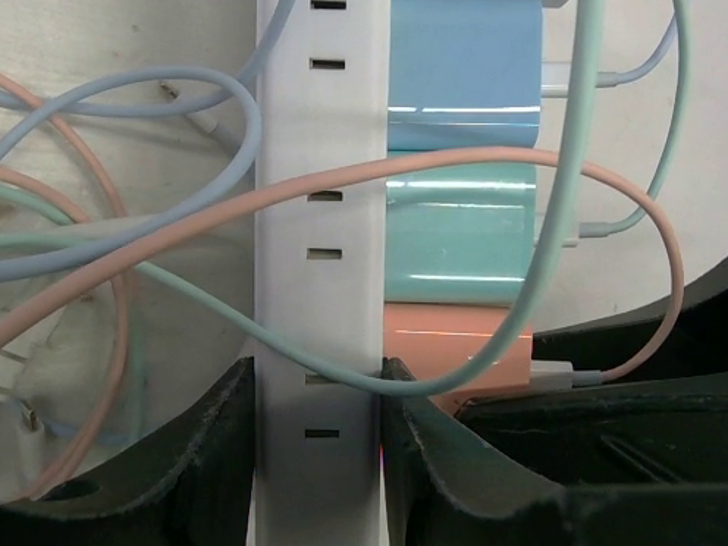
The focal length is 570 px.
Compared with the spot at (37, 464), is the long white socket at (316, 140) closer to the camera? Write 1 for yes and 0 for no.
1

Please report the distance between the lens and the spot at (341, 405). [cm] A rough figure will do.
Around 13 cm

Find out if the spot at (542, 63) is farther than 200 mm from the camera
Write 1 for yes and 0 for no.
0

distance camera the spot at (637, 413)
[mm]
Around 131 mm

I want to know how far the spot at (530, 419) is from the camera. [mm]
Around 134 mm

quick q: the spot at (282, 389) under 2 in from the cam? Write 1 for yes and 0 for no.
0

